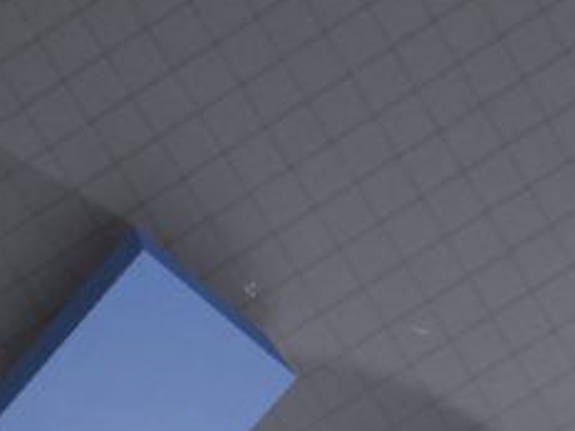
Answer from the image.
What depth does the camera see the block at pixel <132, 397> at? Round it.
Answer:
That's 10 inches.
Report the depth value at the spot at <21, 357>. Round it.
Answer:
It's about 11 inches away.
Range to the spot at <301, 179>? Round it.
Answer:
The camera is 12 inches from the spot at <301, 179>.
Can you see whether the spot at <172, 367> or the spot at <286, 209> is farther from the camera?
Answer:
The spot at <286, 209>, it's more distant.
